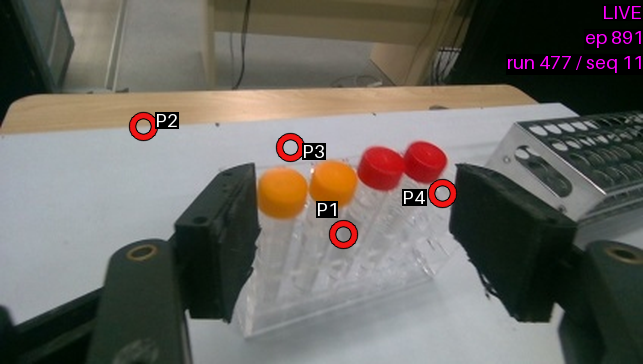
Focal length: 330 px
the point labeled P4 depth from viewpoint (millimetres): 231
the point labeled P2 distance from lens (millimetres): 359
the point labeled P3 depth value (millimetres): 350
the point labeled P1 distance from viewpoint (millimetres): 183
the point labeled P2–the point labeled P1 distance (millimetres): 286
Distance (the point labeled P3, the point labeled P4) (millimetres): 173
